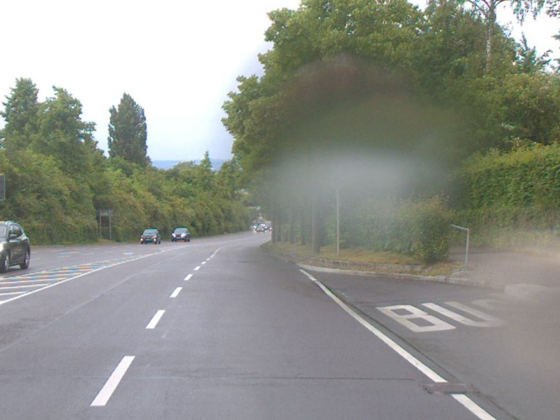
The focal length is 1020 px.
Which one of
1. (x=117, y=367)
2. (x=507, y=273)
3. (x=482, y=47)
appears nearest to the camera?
(x=117, y=367)

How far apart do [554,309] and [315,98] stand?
20.2 m

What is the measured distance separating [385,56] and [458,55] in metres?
11.4

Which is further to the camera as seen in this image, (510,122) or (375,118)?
(510,122)

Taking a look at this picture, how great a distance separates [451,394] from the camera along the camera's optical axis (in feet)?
29.9

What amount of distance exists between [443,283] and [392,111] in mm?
11928

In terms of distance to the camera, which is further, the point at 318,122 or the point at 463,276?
the point at 318,122

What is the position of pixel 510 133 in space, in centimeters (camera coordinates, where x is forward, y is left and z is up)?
(3974, -887, 282)

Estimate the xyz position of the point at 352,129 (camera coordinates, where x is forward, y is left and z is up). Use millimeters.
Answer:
(34193, -2397, 2554)

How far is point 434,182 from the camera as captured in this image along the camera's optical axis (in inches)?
1651

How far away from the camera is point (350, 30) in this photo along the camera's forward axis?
37.0 m

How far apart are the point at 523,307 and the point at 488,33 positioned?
27.0 m

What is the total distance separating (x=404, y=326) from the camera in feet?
49.3

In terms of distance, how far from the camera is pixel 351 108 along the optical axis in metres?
34.7

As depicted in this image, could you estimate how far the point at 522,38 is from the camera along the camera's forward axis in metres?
51.2

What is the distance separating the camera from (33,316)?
15.9 metres

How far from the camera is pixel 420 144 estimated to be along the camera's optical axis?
132ft

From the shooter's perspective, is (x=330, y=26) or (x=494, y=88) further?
(x=494, y=88)

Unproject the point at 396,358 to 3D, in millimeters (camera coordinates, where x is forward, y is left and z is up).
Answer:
(11534, -1306, -1584)

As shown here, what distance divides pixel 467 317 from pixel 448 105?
957 inches

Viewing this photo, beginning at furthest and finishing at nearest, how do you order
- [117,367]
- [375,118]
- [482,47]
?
[482,47] → [375,118] → [117,367]

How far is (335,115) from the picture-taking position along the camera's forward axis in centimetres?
3471

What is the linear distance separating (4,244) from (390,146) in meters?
13.2
